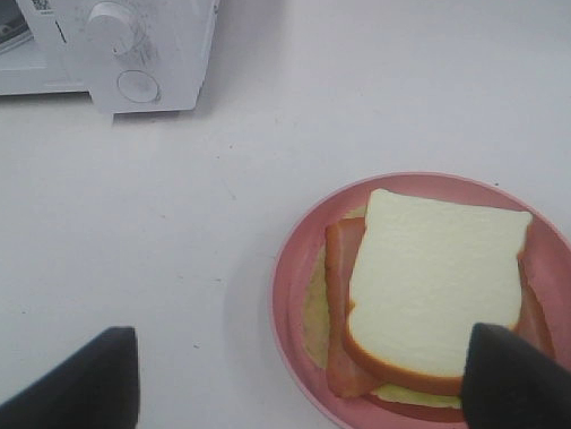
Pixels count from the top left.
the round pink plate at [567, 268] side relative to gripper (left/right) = right
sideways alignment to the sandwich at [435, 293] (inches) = 3.4 to the right
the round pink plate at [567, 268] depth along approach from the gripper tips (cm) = 24.1
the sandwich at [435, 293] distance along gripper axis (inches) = 7.9
